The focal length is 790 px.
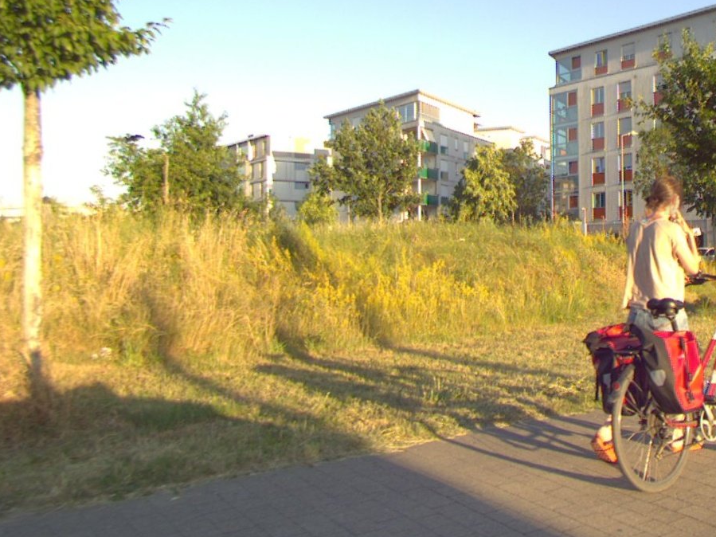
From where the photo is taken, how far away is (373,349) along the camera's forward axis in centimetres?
985

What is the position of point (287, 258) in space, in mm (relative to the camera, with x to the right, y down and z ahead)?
(-1022, -150, 12486)

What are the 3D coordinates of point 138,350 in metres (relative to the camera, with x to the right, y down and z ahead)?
(-2.24, 0.81, 8.84)

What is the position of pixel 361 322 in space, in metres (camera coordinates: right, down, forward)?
(0.08, 0.69, 10.84)

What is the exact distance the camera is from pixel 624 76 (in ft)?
197

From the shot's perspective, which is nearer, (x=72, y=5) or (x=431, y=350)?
(x=72, y=5)

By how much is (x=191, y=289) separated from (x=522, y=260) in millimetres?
6660

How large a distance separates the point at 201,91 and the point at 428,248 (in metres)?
23.7

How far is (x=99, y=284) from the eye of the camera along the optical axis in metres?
10.1

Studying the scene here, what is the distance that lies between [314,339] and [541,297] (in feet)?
14.9

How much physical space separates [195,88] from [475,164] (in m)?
14.0

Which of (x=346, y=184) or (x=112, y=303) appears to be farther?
(x=346, y=184)

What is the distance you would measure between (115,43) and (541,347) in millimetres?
5952

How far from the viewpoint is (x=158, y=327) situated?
9.11m

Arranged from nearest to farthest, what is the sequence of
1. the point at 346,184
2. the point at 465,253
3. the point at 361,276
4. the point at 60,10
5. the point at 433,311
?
the point at 60,10
the point at 433,311
the point at 361,276
the point at 465,253
the point at 346,184

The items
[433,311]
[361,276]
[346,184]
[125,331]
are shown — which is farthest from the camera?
[346,184]

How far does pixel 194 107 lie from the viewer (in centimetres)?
3588

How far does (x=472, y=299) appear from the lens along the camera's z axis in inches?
468

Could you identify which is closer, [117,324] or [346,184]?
[117,324]

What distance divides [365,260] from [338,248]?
1.60 meters

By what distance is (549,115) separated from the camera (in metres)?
67.5

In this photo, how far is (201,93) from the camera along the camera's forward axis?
36.1 meters

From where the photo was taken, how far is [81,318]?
29.3 feet
